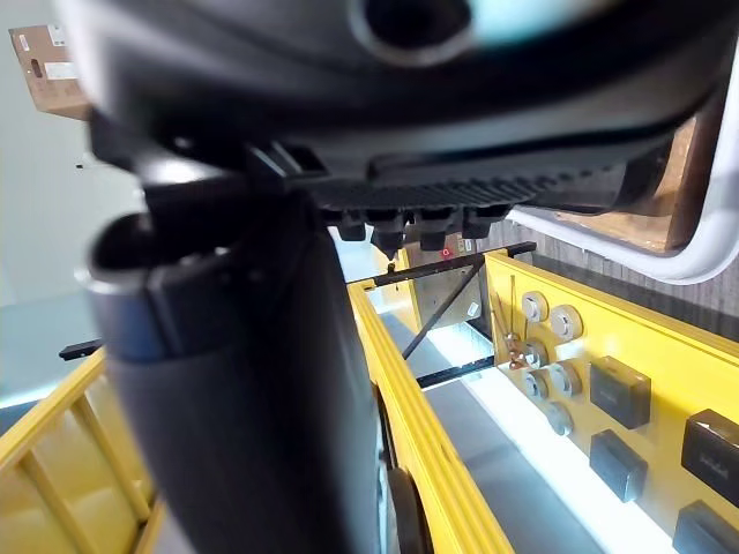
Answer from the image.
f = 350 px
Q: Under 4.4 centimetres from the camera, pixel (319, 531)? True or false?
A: False
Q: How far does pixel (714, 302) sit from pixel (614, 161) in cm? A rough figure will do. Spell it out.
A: Eighty-one centimetres
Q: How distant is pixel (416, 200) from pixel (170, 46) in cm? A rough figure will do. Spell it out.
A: Five centimetres
